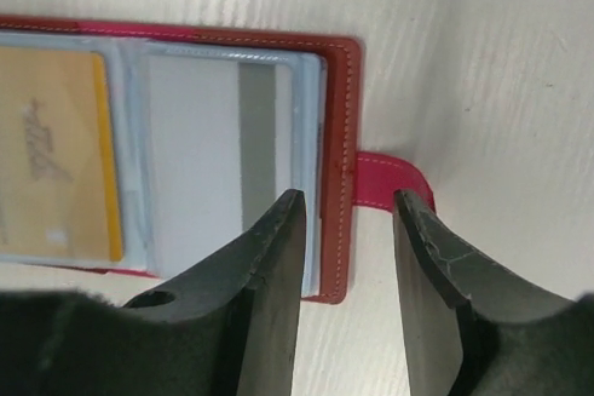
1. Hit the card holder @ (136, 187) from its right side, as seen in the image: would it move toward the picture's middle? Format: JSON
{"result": "no"}
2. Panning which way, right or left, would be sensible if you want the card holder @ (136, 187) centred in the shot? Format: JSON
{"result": "left"}
